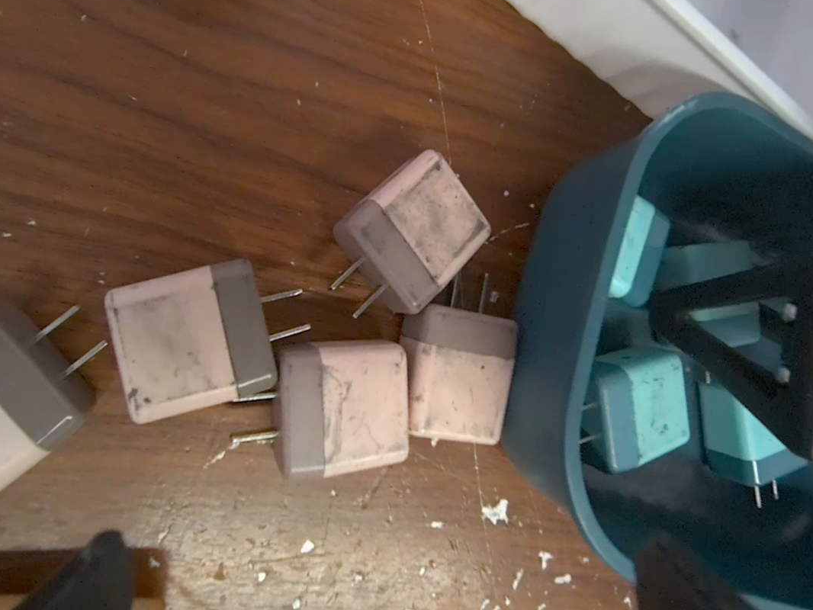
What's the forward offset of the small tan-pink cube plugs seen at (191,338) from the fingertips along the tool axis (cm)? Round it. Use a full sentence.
Looking down the gripper's axis, the fingertips are behind the small tan-pink cube plugs seen at (191,338) by 7 cm.
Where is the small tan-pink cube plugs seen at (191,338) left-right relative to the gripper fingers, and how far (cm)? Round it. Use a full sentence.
To line the gripper up with the small tan-pink cube plugs seen at (191,338), it needs to move 6 cm left.
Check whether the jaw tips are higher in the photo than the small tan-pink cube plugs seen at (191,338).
No.
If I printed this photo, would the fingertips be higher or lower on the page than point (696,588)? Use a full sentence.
The fingertips are higher in the photo.
